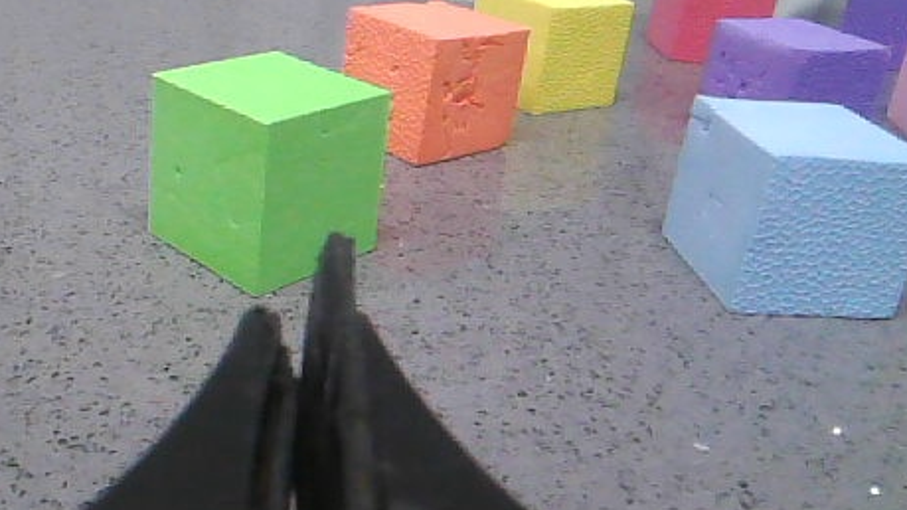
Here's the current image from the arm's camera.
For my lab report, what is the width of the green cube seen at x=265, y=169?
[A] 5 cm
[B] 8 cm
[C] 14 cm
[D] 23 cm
[B] 8 cm
